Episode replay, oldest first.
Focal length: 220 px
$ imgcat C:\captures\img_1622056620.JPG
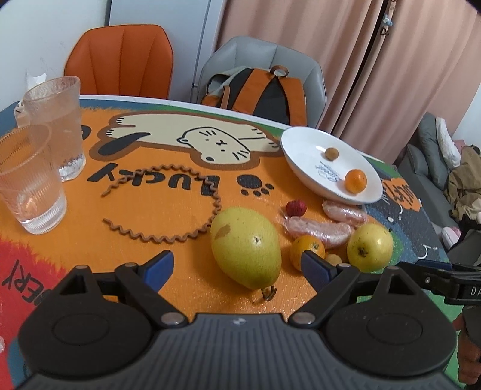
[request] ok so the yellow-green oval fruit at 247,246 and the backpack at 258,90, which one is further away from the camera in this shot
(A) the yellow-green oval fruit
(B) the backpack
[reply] B
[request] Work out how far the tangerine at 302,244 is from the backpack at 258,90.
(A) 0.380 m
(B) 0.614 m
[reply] B
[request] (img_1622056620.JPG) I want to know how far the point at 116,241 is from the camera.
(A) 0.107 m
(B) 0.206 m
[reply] B
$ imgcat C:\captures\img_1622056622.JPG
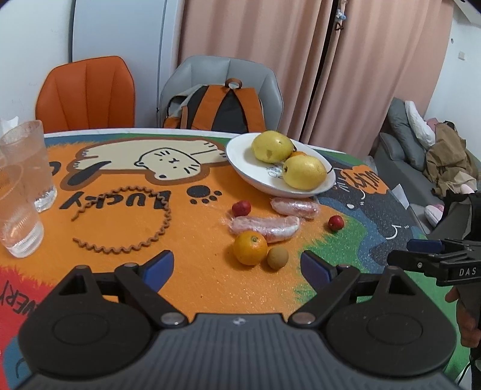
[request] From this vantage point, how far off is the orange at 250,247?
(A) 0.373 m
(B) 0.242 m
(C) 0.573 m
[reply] B
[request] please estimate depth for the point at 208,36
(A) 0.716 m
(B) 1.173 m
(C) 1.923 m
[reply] B
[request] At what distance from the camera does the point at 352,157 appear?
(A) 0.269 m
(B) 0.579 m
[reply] B
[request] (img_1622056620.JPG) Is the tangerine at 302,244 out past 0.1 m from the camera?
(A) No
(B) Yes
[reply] B
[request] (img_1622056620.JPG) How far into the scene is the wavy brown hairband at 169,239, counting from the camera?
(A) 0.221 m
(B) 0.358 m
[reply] A
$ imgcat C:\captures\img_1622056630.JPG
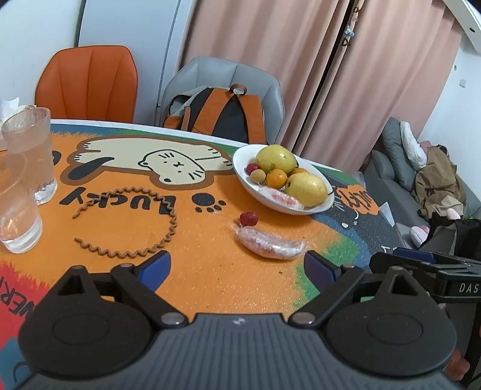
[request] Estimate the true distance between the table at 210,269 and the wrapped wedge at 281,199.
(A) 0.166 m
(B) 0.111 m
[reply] A
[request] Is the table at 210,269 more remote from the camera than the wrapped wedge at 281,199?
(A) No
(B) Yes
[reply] A
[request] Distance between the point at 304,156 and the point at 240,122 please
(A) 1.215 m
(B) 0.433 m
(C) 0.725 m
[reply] A
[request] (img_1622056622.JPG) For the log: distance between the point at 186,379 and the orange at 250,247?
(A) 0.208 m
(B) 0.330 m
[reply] A
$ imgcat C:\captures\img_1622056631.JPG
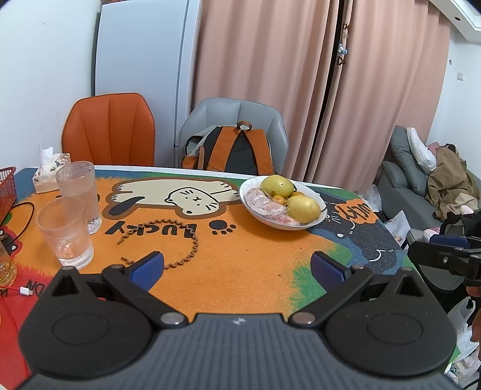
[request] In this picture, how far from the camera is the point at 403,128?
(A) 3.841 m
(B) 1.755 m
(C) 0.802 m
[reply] B
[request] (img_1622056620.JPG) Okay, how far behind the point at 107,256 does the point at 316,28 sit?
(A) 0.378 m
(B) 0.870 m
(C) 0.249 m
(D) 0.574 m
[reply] B
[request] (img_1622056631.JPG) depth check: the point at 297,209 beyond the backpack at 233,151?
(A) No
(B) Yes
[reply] A
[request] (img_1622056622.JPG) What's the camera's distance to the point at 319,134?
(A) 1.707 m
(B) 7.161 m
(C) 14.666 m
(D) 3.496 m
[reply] A
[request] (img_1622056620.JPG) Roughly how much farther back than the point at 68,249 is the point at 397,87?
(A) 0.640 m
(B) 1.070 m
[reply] B
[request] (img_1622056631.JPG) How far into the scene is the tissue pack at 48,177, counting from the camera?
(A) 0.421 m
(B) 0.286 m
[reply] A
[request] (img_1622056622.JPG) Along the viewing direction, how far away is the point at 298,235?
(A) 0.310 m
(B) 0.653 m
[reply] A
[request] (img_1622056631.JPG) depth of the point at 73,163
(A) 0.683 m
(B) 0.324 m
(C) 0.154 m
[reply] B
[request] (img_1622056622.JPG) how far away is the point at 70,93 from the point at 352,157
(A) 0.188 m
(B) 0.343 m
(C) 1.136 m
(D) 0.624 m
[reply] C
